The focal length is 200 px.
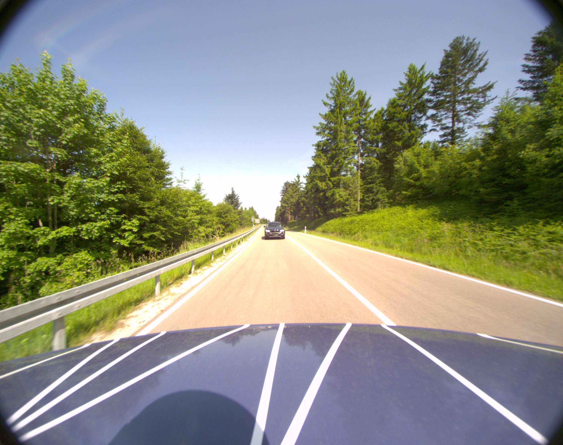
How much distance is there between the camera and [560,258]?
576 centimetres

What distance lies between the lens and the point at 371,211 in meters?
22.6

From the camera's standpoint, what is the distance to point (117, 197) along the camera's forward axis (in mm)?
11477

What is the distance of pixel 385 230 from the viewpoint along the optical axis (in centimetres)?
1554

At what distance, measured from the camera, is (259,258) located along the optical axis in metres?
9.43

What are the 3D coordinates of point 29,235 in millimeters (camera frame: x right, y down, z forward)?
(-8818, 386, 6894)

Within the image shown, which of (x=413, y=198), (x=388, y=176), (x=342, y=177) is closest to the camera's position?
(x=413, y=198)

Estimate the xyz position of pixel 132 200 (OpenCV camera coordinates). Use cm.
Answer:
(-753, -121, 992)

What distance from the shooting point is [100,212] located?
9753mm

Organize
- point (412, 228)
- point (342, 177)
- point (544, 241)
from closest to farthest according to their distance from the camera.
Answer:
point (544, 241)
point (412, 228)
point (342, 177)

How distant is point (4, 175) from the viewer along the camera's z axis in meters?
6.15

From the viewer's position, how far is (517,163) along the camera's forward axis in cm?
1006

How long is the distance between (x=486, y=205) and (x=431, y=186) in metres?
12.6

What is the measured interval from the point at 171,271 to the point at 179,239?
35.6 feet

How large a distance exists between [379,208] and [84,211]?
2504 cm

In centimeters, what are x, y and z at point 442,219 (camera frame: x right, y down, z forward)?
(1039, -32, 1285)

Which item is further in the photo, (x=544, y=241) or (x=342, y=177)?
(x=342, y=177)

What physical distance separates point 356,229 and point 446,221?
8.41m

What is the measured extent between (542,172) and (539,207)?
1.70 metres

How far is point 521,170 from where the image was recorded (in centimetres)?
1009

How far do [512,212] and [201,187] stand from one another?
32.9 m

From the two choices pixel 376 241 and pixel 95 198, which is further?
pixel 376 241

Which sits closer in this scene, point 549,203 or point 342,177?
point 549,203
